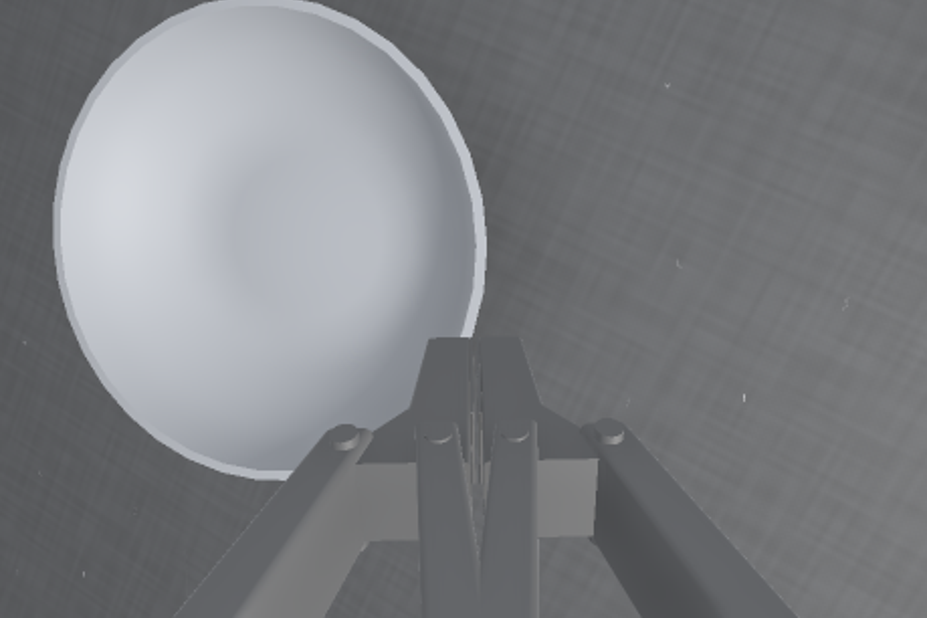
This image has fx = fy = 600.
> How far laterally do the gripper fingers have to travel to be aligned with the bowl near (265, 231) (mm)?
left by 74 mm
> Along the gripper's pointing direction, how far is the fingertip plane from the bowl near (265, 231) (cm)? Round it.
9 cm
